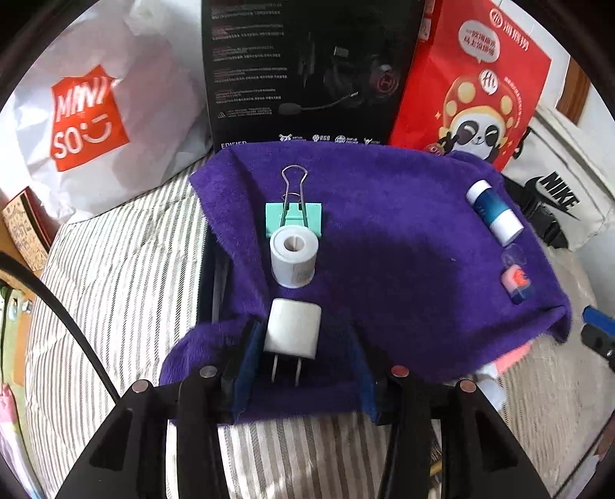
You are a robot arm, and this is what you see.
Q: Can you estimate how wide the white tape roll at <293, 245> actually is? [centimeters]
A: About 2.6 cm across.
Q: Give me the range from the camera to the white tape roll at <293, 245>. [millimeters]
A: Maybe 143 mm.
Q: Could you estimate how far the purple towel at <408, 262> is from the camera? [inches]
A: 6.8 in, roughly.
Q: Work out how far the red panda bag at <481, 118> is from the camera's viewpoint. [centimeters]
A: Around 18.9 cm.
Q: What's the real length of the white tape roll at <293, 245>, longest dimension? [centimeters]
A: around 4.0 cm
